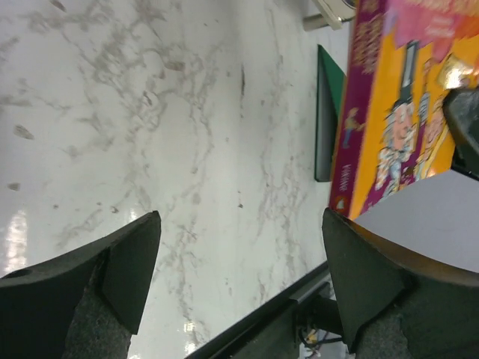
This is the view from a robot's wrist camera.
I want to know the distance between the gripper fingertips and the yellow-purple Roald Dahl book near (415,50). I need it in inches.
About 4.6 inches.
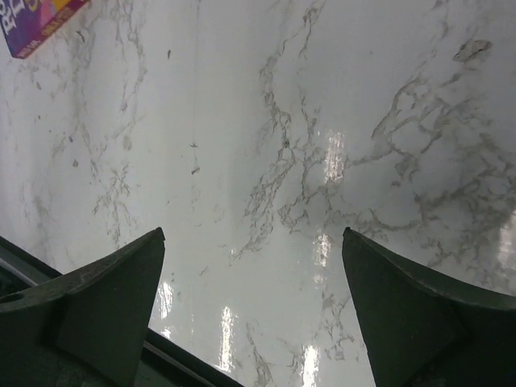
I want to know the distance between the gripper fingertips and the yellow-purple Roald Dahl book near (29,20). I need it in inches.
About 13.1 inches.
